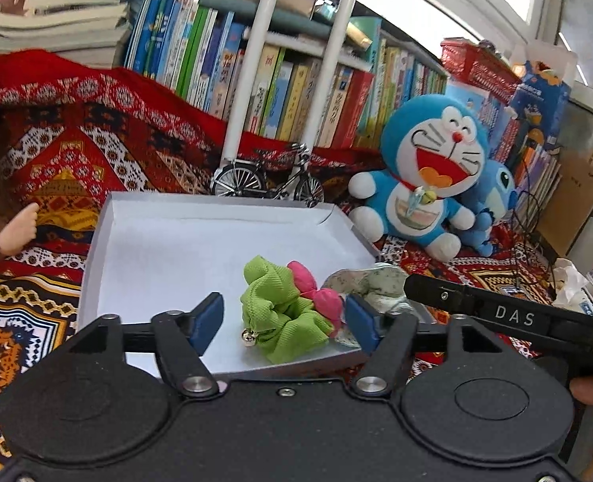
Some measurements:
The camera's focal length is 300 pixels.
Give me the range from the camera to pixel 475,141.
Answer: 338 mm.
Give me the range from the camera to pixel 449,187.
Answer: 380 mm.
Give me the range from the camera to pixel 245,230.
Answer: 344 mm.
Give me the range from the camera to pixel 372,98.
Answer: 453 mm.
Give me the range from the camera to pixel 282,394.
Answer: 59 mm.
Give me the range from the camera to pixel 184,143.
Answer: 351 mm.
